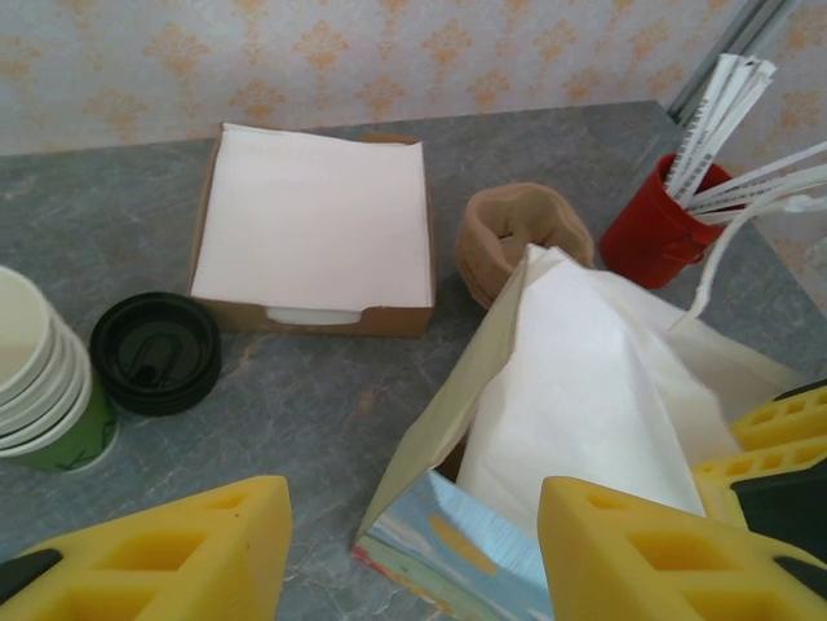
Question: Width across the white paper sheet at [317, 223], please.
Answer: 197 mm

